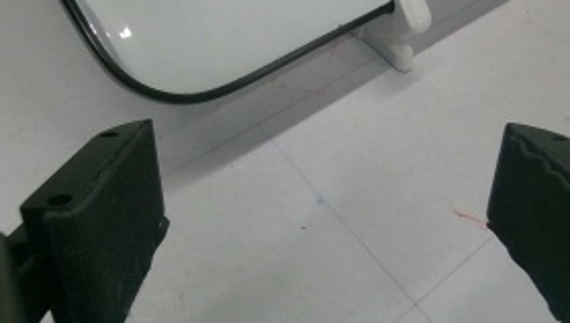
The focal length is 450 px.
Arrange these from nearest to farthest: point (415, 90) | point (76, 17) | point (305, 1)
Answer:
1. point (76, 17)
2. point (305, 1)
3. point (415, 90)

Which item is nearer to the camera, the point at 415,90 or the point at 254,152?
the point at 254,152

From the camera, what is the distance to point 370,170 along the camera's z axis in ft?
0.569

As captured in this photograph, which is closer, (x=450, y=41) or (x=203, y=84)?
(x=203, y=84)

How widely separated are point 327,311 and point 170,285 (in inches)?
2.07

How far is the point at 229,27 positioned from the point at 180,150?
0.166 feet

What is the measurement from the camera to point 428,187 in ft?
0.560

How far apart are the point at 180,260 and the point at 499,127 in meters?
0.142

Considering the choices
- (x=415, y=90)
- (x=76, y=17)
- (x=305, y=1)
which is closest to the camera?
(x=76, y=17)

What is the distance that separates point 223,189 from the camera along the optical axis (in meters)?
0.166

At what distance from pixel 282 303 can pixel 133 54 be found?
0.093 meters

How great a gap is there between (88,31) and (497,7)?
0.650 ft

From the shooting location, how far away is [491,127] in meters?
0.188

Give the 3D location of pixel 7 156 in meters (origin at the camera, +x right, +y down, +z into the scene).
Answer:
(-0.105, -0.002, 0.171)

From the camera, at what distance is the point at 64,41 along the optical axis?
0.672 feet

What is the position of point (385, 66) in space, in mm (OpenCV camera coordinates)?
(46, -43, 205)

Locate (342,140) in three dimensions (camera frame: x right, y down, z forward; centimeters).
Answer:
(2.3, -0.9, 18.1)

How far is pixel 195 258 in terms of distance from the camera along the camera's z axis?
0.495 feet

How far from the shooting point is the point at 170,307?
5.56 inches

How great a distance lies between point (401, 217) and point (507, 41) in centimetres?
11.7

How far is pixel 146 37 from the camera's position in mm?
144

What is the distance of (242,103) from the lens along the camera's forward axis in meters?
0.189
